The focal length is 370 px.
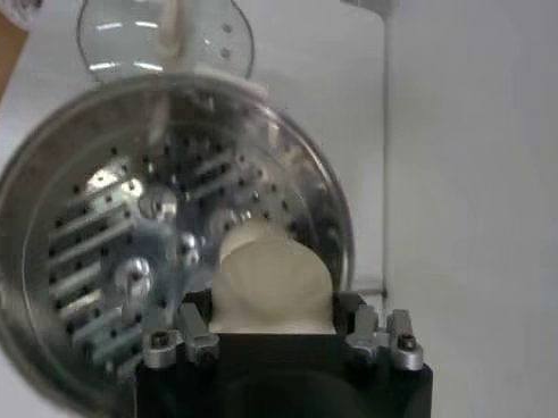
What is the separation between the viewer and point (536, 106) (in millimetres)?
381

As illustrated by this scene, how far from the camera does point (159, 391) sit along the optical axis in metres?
0.13

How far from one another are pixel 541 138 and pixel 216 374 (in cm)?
38.1

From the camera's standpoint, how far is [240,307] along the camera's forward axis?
0.680 feet

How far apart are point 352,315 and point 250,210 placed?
213 mm

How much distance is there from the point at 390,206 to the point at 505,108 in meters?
0.23

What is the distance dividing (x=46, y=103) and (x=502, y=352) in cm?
63.7

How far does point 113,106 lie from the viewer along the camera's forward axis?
0.33 meters

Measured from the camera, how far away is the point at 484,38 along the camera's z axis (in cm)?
47.4

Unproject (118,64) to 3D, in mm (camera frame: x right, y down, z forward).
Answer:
(-251, -227, 564)

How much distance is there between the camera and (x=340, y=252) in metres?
0.33

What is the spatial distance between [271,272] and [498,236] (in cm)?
29.0

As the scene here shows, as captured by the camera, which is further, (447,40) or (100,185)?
(447,40)

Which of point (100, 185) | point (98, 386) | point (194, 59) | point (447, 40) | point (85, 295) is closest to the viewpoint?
point (98, 386)

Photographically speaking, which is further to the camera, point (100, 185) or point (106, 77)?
point (106, 77)

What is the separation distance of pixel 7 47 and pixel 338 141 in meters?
1.27

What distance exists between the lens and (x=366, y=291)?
56.0 centimetres

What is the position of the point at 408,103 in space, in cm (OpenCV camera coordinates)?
(21.0, -17.1, 62.2)

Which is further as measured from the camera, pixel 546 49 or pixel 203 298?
pixel 546 49

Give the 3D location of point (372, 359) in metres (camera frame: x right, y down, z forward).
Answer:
(0.037, 0.060, 0.149)

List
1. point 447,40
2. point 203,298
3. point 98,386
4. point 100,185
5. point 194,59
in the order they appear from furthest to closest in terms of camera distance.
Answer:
1. point 194,59
2. point 447,40
3. point 100,185
4. point 98,386
5. point 203,298

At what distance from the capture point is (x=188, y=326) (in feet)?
0.53

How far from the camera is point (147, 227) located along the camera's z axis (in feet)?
1.18
